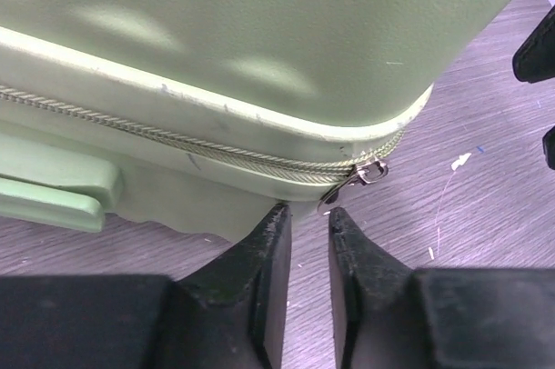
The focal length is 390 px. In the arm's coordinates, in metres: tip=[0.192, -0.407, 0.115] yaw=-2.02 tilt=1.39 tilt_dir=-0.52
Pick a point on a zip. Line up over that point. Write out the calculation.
Zip: pixel (310, 172)
Spot straight below the gripper: (307, 216)
Offset right in the image ≈ -0.011 m
Offset up in the image ≈ 0.000 m
Image right, in the arm's axes = (cos(yaw), sin(yaw)) = (cos(-2.02), sin(-2.02)) = (-0.434, -0.901)
Image up, in the arm's axes = (-sin(yaw), cos(yaw)) = (0.901, -0.434)
Move = offset right × image right + offset up × image up = -0.011 × (-0.434, -0.901) + 0.000 × (0.901, -0.434) = (0.005, 0.010) m
New position = tip + move = (0.192, -0.407) + (0.005, 0.010) = (0.197, -0.397) m
Distance to move = √(0.005² + 0.010²) = 0.011 m
Already lined up (within 0.02 m)? 0.011 < 0.02, so yes
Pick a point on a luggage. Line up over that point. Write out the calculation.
Luggage: pixel (174, 87)
Spot straight below the gripper: (307, 216)
Offset right in the image ≈ -0.053 m
Offset up in the image ≈ 0.009 m
Image right, in the arm's axes = (cos(yaw), sin(yaw)) = (cos(-2.02), sin(-2.02)) = (-0.434, -0.901)
Image up, in the arm's axes = (-sin(yaw), cos(yaw)) = (0.901, -0.434)
Move = offset right × image right + offset up × image up = -0.053 × (-0.434, -0.901) + 0.009 × (0.901, -0.434) = (0.031, 0.044) m
New position = tip + move = (0.192, -0.407) + (0.031, 0.044) = (0.223, -0.363) m
Distance to move = √(0.031² + 0.044²) = 0.054 m
Already lined up (within 0.02 m)? 0.054 ≥ 0.02, so no
